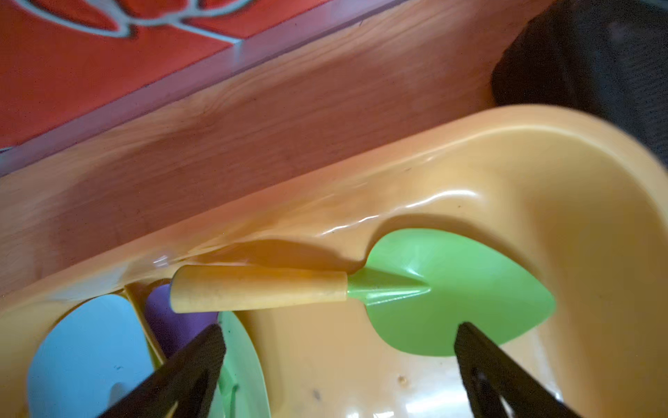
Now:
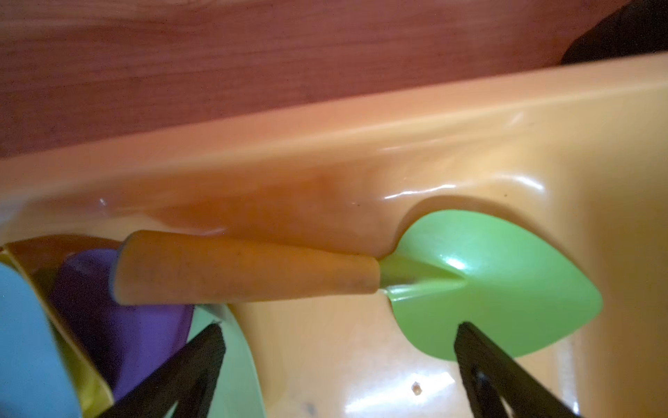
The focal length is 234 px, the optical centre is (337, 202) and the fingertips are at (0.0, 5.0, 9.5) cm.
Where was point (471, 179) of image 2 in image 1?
[422, 199]
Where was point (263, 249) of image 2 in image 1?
[258, 274]
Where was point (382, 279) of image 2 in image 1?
[356, 289]
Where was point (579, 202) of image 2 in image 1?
[521, 206]
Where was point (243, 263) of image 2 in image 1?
[244, 283]
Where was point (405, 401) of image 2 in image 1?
[393, 391]
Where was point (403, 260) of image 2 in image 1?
[373, 272]
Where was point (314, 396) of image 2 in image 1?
[318, 386]
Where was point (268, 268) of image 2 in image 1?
[259, 287]
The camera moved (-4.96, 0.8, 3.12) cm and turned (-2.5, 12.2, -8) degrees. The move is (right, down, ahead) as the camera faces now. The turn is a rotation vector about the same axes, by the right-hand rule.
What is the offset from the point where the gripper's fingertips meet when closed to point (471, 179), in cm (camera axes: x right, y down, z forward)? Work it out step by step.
Match in image 1: (422, 199)
Lens distortion: small
With the camera's turn undone = (422, 199) rotated by (2.5, -12.2, 8) degrees = (369, 197)
Shift in x = 369 - 471 = -102 px
Pixels from centre = 369 - 337 = 32 px
Depth = (focal length * move right - pixels from centre * move ahead) / shift = (234 * (-4.96) - 32 * 3.12) / (-102) = (-1160.64 - 99.84) / (-102) = -1260.48 / (-102) = 12.4 cm
Right of the camera = (x - centre x) * depth / focal length = (471 - 337) * 12.4 / 234 = 7.1 cm
Down from the camera = (y - centre y) * depth / focal length = (179 - 202) * 12.4 / 234 = -1.2 cm
Offset = (right, down, depth) - fingertips = (7.1, -1.2, 12.4) - (0.0, 5.0, 9.5) = (7.1, -6.2, 2.9) cm
If I closed now, would that point be between the fingertips? no
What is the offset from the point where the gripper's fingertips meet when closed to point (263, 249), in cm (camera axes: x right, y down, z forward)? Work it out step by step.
Match in image 1: (258, 274)
Lens distortion: small
With the camera's turn undone = (258, 274) rotated by (2.5, -12.2, 8) degrees = (189, 254)
Shift in x = 189 - 263 = -74 px
Pixels from centre = 189 - 337 = -148 px
Depth = (focal length * move right - pixels from centre * move ahead) / shift = (234 * (-4.96) - (-148) * 3.12) / (-74) = (-1160.64 - (-461.76)) / (-74) = -698.88 / (-74) = 9.4 cm
Right of the camera = (x - centre x) * depth / focal length = (263 - 337) * 9.4 / 234 = -3.0 cm
Down from the camera = (y - centre y) * depth / focal length = (249 - 202) * 9.4 / 234 = 1.9 cm
Offset = (right, down, depth) - fingertips = (-3.0, 1.9, 9.4) - (0.0, 5.0, 9.5) = (-3.0, -3.1, -0.1) cm
If I closed now, would that point be between the fingertips? no
